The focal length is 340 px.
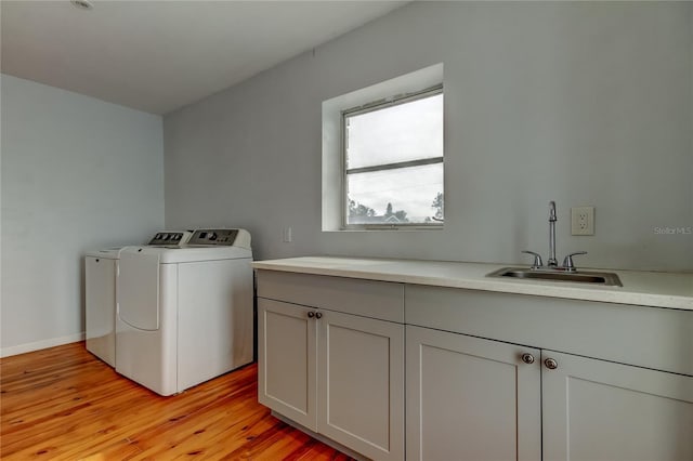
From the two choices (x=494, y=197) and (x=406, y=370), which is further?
(x=494, y=197)

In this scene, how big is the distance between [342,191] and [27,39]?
2317mm

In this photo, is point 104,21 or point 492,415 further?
point 104,21

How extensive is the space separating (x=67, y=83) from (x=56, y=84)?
0.37 ft

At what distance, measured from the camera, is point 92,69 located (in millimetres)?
2713

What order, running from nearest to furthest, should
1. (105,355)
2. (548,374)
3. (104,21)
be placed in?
(548,374)
(104,21)
(105,355)

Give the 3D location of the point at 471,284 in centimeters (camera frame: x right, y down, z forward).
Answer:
(41, 18, 113)

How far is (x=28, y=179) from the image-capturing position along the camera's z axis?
9.51ft

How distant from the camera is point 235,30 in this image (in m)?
2.20

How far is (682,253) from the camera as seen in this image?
1273 mm

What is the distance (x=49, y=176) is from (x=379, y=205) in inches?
115

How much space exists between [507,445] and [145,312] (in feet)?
6.91

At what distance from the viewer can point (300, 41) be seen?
2.33 m

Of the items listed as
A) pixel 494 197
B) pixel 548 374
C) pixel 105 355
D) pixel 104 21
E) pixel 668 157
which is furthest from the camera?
pixel 105 355

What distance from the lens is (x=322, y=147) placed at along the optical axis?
2381 mm

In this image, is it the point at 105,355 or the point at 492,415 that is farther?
the point at 105,355

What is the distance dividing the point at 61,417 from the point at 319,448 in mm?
1480

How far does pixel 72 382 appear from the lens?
7.68 feet

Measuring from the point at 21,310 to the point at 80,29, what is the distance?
2296mm

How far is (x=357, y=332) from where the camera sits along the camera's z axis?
4.79 feet

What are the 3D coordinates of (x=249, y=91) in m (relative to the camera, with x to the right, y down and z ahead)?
(-0.81, -1.16, 2.87)

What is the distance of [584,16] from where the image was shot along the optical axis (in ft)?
4.74

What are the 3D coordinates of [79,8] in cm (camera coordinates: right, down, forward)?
(-152, -127, 197)
